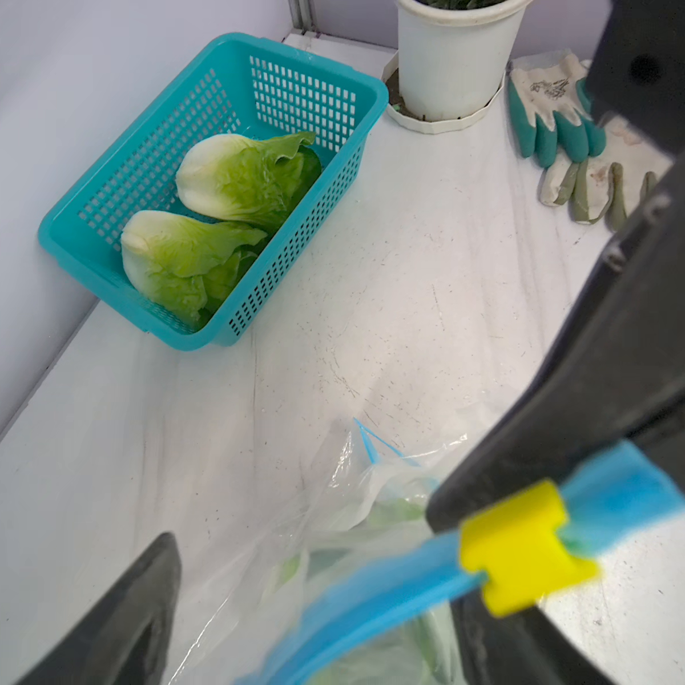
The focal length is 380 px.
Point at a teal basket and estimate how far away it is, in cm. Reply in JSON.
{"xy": [259, 89], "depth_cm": 53.1}
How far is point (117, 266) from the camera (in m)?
0.498
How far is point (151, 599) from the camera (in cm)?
7.8
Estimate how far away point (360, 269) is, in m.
0.466
